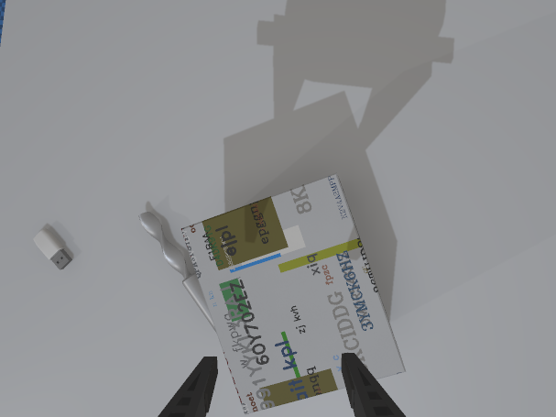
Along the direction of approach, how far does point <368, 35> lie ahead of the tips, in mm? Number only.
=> 153
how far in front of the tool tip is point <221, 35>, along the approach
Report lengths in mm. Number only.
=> 175
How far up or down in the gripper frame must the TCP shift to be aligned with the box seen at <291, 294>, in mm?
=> 5 up
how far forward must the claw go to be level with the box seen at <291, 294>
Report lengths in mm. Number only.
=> 54
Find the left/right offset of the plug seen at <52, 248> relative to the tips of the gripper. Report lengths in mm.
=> 187 to the left
